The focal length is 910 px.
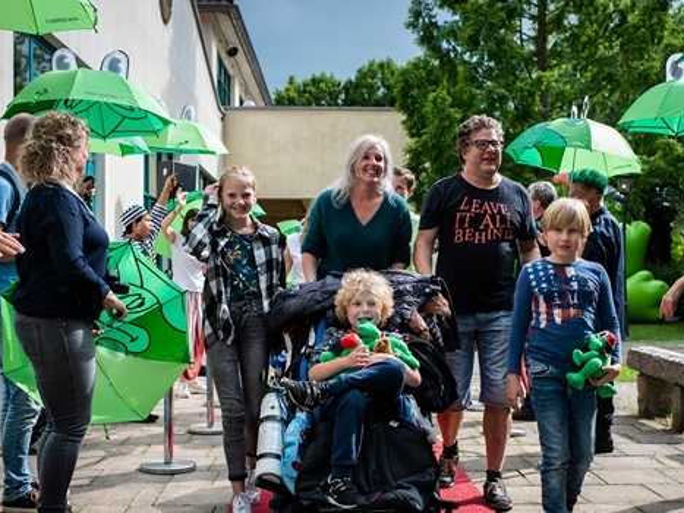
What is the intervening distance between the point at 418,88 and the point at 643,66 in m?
5.69

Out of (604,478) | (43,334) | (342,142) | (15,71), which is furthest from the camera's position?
(342,142)

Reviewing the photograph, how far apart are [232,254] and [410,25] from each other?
18950mm

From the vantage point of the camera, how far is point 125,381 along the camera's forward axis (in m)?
5.07

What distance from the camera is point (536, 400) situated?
4425 mm

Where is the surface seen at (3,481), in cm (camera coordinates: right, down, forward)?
(-198, 132, 547)

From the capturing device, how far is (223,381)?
5096 millimetres

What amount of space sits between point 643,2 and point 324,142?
29.9 ft

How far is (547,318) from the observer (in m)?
4.48

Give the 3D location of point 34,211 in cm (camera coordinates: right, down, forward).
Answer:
(-137, -20, 413)

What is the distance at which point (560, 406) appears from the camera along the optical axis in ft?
14.4

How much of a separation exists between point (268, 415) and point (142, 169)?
10.8m

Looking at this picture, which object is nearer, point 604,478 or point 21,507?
point 21,507

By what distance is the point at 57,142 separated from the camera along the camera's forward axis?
4222 mm

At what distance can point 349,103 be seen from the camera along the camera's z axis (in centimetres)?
6412

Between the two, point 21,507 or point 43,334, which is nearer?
point 43,334

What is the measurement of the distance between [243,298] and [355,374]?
1108 mm

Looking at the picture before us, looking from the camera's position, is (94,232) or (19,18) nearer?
(94,232)

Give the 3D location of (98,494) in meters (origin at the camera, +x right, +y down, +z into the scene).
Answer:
(-1.47, 1.44, 5.60)

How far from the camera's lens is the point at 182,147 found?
29.1 ft

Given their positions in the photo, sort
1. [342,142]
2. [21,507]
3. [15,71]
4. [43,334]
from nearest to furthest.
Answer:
[43,334], [21,507], [15,71], [342,142]

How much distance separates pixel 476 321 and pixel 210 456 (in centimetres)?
244

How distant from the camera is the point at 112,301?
424 centimetres
